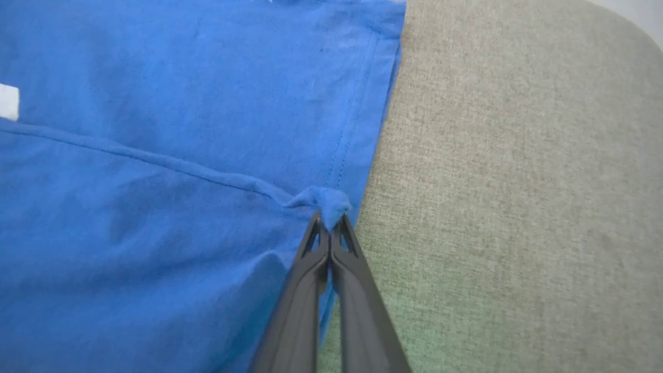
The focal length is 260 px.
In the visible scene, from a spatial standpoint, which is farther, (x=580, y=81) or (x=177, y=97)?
(x=580, y=81)

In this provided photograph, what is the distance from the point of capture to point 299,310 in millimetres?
60

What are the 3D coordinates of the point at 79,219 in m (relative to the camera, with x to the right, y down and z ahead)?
(-0.098, 0.013, 0.097)

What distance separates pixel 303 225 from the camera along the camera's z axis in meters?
0.107

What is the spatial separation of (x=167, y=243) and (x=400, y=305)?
9.8 cm

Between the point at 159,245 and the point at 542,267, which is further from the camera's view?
the point at 542,267

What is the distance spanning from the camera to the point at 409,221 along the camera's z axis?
12.0 centimetres

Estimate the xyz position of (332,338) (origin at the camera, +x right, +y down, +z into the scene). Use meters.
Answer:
(0.001, 0.062, 0.103)

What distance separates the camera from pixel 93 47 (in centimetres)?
12.7

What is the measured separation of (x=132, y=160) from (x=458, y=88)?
0.174 metres

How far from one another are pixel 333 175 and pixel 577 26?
251mm

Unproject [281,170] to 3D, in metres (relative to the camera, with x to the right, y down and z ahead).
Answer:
(-0.022, -0.007, 0.117)

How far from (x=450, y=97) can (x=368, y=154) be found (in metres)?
0.068

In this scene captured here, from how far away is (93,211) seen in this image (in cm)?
9.8

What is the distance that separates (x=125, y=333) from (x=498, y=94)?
0.217 metres

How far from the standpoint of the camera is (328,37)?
147 millimetres

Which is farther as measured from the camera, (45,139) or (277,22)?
(277,22)

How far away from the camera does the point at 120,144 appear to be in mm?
111

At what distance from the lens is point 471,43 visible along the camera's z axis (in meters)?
0.169

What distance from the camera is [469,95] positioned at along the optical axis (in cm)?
15.1

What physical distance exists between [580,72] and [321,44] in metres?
0.185

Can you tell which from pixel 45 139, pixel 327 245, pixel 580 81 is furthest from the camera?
pixel 580 81

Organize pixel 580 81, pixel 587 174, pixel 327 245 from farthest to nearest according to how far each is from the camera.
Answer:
pixel 580 81, pixel 587 174, pixel 327 245
